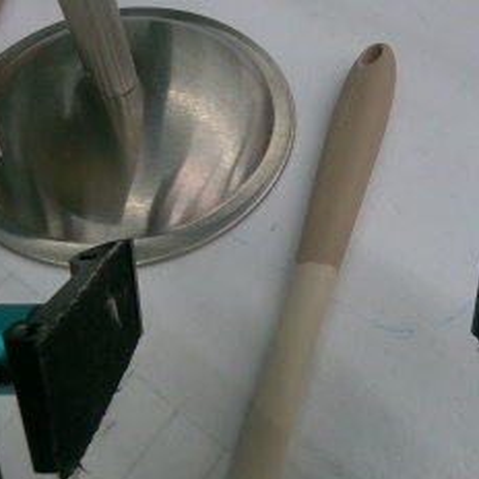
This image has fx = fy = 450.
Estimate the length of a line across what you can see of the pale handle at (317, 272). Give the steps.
Actual size ≈ 1.4 cm
Edge pixels: (296, 267), (336, 278)
Size in pixels = √((336 − 296)² + (278 − 267)²) = 41 px
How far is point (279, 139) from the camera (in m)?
0.19
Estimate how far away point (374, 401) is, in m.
0.14
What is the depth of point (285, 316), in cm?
14.7
